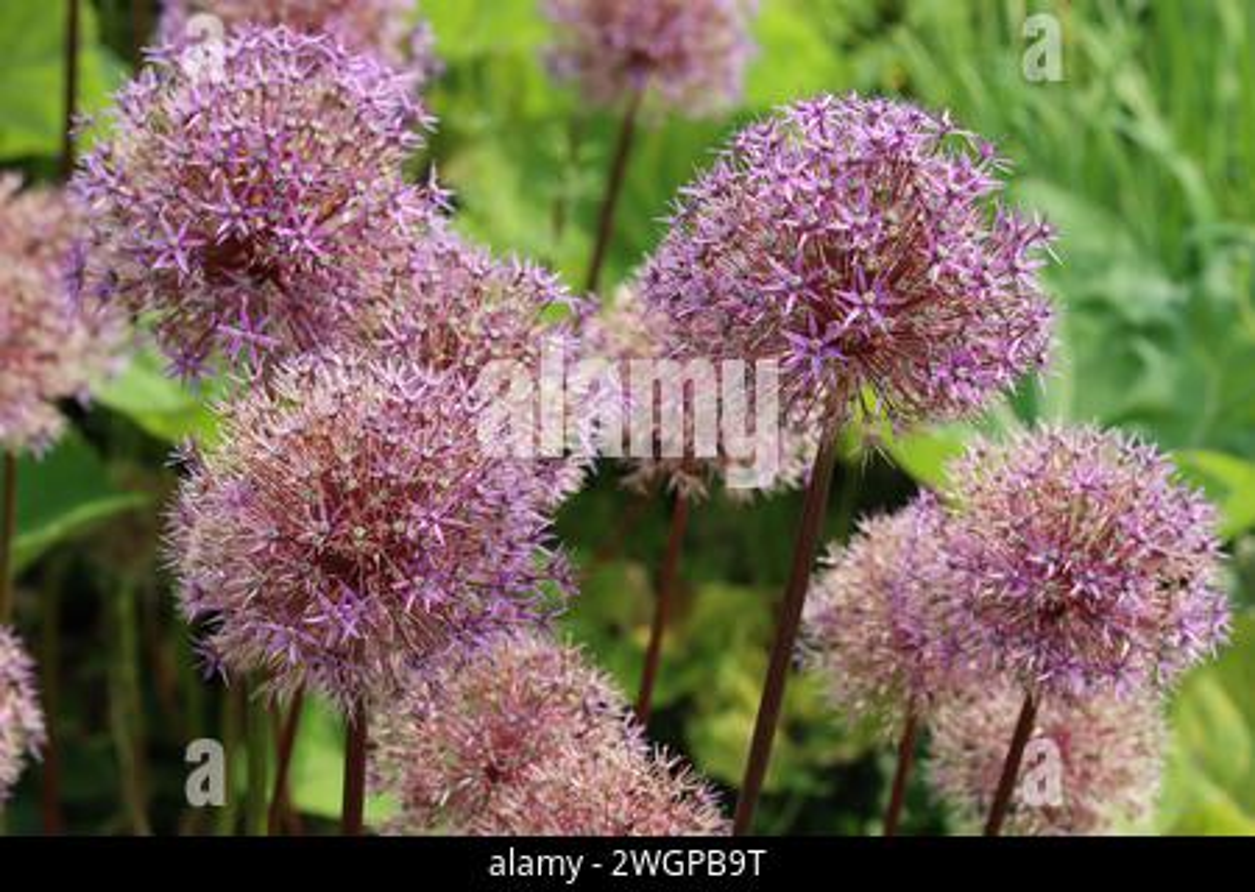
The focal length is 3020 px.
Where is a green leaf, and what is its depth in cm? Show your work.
Pixel: (62, 500)
Opposite edges: (15, 542), (104, 466)
Size in pixels = √((104 − 15)² + (542 − 466)²) = 117 px
True size ≈ 4.9 cm
Distance from the camera = focal length × true size / size in pixels = 3020 × 4.9 / 117 = 126.5 cm
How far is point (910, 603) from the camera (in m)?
0.866
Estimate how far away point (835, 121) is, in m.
0.792
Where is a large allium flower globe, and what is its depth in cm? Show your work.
Pixel: (857, 263)
Opposite edges: (673, 218), (1050, 310)
Size in pixels = √((1050 − 673)² + (310 − 218)²) = 388 px
True size ≈ 10.0 cm
Distance from the camera = focal length × true size / size in pixels = 3020 × 10.0 / 388 = 77.8 cm
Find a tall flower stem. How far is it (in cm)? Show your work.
Pixel: (787, 634)
Opposite edges: (740, 834), (832, 433)
Size in pixels = √((832 − 740)² + (834 − 433)²) = 411 px
True size ≈ 10.7 cm
Distance from the camera = focal length × true size / size in pixels = 3020 × 10.7 / 411 = 78.6 cm
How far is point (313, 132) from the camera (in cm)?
83.3
